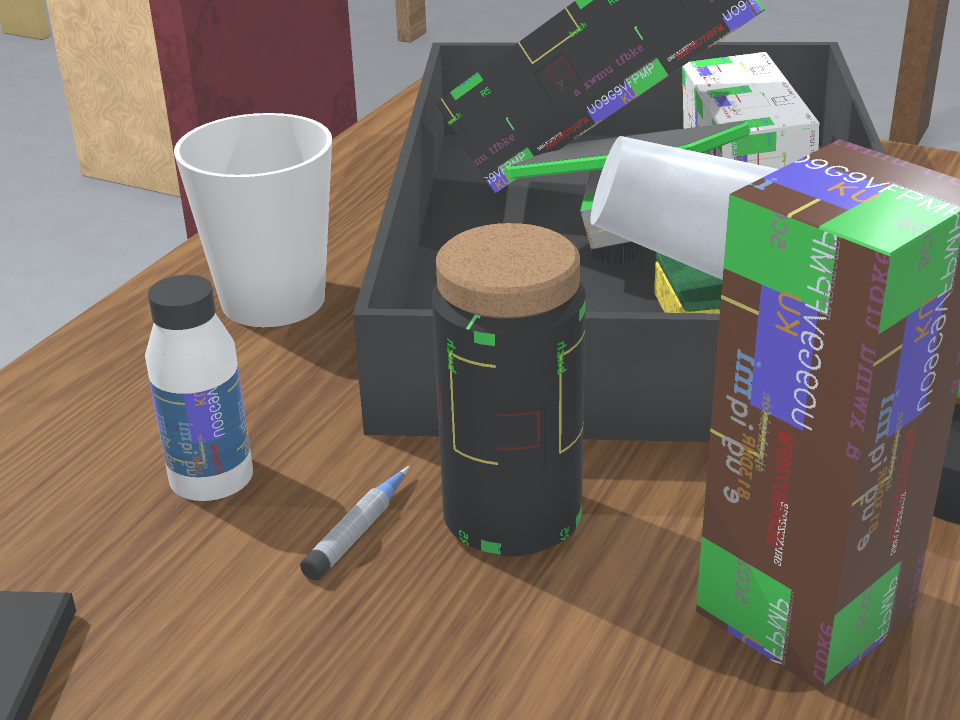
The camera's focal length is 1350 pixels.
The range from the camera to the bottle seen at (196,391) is 647 mm.
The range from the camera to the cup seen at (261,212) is 770 mm.
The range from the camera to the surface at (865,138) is 862 mm.
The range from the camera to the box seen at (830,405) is 497 mm.
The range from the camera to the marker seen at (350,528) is 644 mm.
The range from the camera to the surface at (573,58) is 867 mm.
